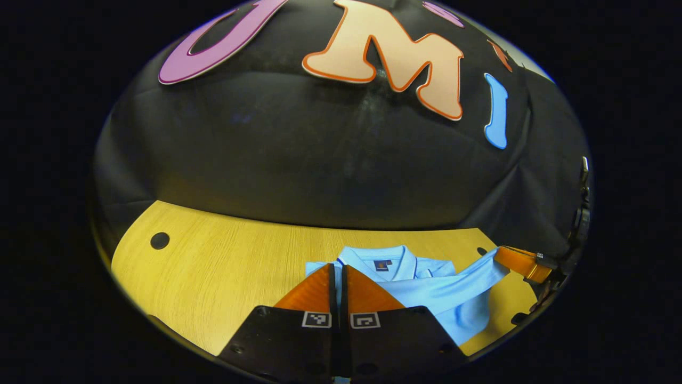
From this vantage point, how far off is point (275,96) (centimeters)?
about 19.5 centimeters
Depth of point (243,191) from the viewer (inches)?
about 10.7 inches
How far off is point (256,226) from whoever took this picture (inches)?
about 12.1 inches
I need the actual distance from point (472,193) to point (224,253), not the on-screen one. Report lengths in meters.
about 0.591 meters
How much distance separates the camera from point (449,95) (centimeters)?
about 23.2 centimeters
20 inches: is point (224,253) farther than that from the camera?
no
